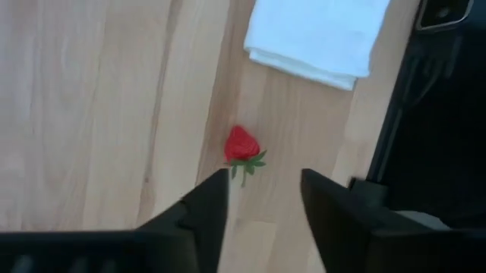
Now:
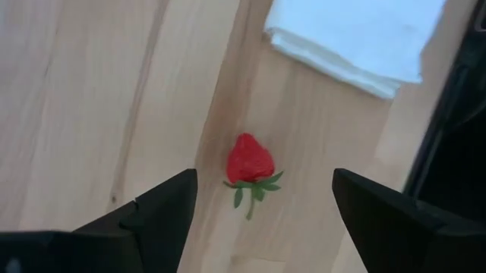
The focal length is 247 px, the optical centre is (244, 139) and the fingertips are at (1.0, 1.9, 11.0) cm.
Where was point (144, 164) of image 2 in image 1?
[166, 153]
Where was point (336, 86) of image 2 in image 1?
[305, 83]
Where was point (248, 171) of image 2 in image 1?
[240, 153]
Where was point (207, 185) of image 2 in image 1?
[212, 165]
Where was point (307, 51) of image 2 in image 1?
[277, 61]
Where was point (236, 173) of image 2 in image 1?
[231, 155]
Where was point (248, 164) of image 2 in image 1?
[240, 148]
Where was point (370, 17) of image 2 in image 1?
[324, 28]
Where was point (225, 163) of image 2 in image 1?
[223, 148]
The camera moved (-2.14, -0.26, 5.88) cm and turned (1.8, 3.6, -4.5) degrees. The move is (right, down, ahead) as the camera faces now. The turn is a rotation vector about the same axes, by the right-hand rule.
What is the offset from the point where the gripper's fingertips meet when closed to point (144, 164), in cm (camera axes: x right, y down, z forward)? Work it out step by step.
In image 1: (166, 153)
Lens distortion: small
Corrected for the turn = (166, 153) rotated by (-1.8, -3.6, 4.5) degrees = (147, 154)
Disparity in y = 154 − 164 = -10 px
Pixels from centre = 154 − 139 = 15 px
Depth = (focal length × move down − pixels from centre × move ahead) / disparity = (247 × (-0.26) − 15 × 5.88) / (-10) = (-64.22 − 88.2) / (-10) = -152.42 / (-10) = 15.2 cm
Right of the camera = (x − centre x) × depth / focal length = (144 − 244) × 15.2 / 247 = -6.2 cm
Down from the camera = (y − centre y) × depth / focal length = (164 − 139) × 15.2 / 247 = 1.5 cm
Offset = (right, down, depth) − fingertips = (-6.2, 1.5, 15.2) − (1.0, 1.9, 11.0) = (-7.2, -0.4, 4.2) cm
Between the fingers? no
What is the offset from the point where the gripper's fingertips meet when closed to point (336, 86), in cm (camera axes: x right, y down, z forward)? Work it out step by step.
In image 1: (305, 83)
Lens distortion: small
Corrected for the turn = (305, 83) rotated by (-1.8, -3.6, 4.5) degrees = (292, 96)
Disparity in x = 292 − 336 = -44 px
Pixels from centre = 292 − 244 = 48 px
Depth = (focal length × move right − pixels from centre × move ahead) / disparity = (247 × (-2.14) − 48 × 5.88) / (-44) = (-528.58 − 282.24) / (-44) = -810.82 / (-44) = 18.4 cm
Right of the camera = (x − centre x) × depth / focal length = (336 − 244) × 18.4 / 247 = 6.9 cm
Down from the camera = (y − centre y) × depth / focal length = (86 − 139) × 18.4 / 247 = -3.9 cm
Offset = (right, down, depth) − fingertips = (6.9, -3.9, 18.4) − (1.0, 1.9, 11.0) = (5.9, -5.8, 7.4) cm
Between the fingers? no
